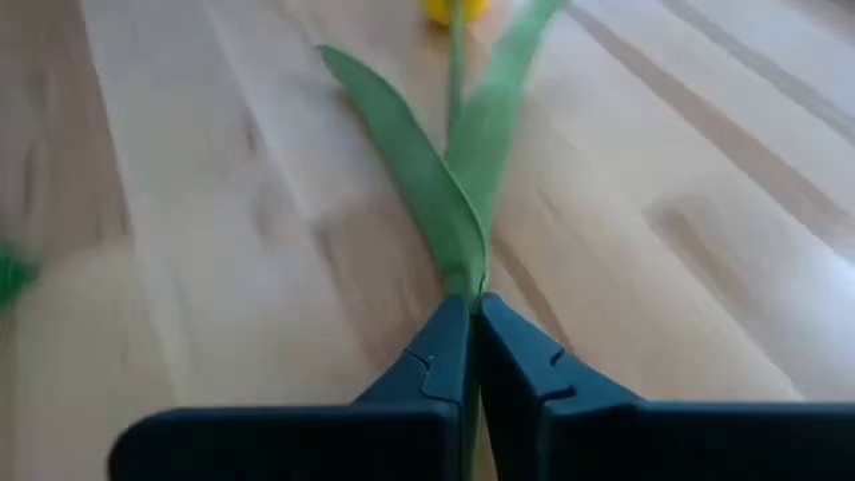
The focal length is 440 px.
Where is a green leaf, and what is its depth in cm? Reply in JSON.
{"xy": [441, 207], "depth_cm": 12.5}
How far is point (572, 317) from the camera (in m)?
0.11
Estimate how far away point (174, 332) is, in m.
0.11
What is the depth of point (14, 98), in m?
0.14
